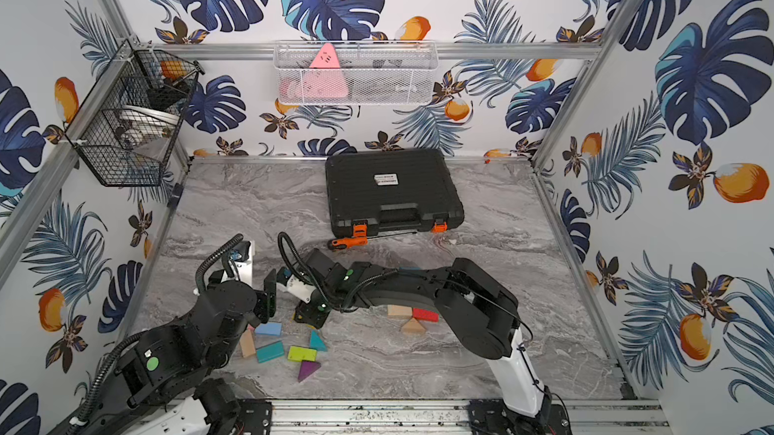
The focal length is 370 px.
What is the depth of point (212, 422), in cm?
63.3
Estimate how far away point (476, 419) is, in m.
0.76
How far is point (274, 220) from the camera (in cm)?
109.2
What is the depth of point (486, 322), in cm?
52.3
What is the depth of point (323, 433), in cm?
75.1
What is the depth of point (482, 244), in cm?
104.2
